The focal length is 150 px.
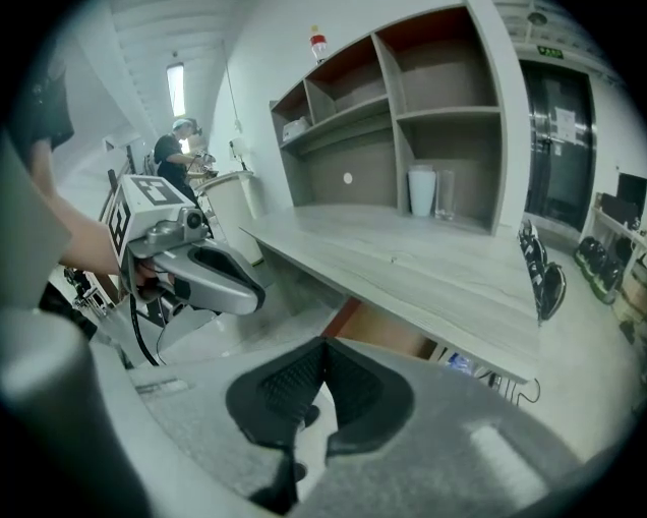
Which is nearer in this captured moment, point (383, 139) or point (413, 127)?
point (413, 127)

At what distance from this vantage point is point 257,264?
4.212 feet

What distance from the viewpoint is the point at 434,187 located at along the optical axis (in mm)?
354

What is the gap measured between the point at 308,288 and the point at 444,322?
936 millimetres

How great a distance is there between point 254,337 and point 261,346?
0.097 metres

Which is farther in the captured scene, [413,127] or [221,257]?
[413,127]

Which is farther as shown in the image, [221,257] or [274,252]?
[274,252]

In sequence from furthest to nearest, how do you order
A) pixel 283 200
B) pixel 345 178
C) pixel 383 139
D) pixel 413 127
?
pixel 283 200, pixel 345 178, pixel 383 139, pixel 413 127

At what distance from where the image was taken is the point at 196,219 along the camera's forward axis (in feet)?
0.459

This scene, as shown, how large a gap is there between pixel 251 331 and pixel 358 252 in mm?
1053

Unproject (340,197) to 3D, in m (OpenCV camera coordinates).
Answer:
(0.083, -0.306, 0.735)

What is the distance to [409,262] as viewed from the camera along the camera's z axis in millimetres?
234

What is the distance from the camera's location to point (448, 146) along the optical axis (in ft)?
1.007

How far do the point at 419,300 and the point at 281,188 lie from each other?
118.3cm

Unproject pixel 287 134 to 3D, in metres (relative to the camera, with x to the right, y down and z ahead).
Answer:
(-0.183, -0.622, 0.638)

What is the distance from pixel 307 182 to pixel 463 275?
871mm

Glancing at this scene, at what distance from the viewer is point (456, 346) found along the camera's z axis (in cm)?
10.7

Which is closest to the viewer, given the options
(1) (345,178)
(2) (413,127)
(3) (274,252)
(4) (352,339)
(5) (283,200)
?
(4) (352,339)

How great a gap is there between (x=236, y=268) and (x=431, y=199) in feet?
1.625

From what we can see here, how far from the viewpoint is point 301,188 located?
843mm

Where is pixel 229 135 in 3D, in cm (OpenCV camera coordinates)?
(-113.3, -147.9, 138.6)

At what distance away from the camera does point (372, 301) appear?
18.2 cm

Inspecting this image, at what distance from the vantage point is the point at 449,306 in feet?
0.477
